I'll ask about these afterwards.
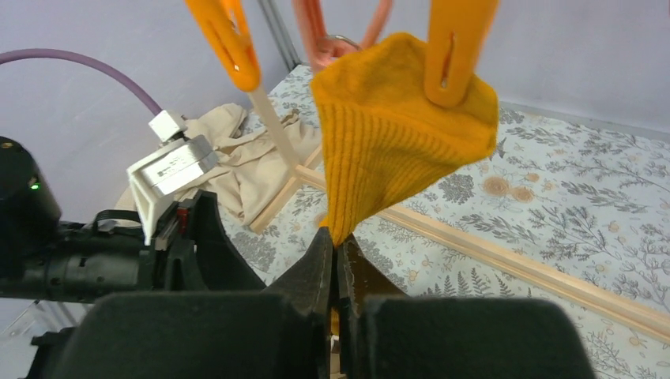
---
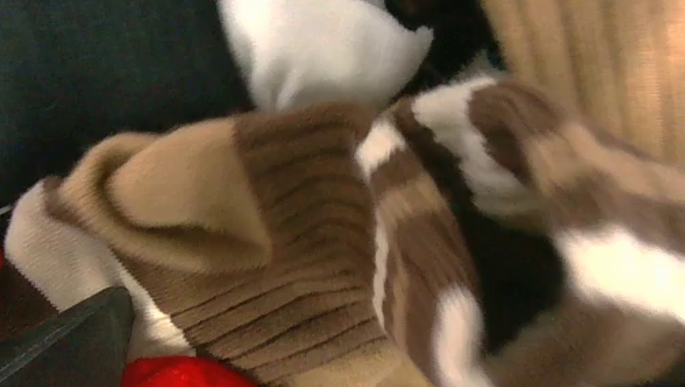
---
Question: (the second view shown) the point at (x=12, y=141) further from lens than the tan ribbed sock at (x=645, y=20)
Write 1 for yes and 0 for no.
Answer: 1

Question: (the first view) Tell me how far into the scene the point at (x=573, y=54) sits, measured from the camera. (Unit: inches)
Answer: 21.1 inches, roughly.

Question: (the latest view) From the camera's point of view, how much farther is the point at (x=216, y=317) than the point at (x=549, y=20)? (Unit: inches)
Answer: Roughly 1.9 inches.

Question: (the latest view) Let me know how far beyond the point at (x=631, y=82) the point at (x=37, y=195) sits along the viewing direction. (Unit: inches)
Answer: I'd say 1.4 inches.

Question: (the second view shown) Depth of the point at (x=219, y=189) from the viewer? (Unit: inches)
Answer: Close to 4.5 inches.

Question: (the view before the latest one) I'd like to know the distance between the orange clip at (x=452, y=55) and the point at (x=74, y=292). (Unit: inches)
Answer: They're about 10.6 inches apart.

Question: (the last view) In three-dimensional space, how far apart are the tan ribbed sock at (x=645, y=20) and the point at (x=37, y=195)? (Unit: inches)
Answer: My estimate is 4.8 inches.

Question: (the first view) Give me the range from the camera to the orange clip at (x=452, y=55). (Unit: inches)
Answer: 4.6 inches, roughly.

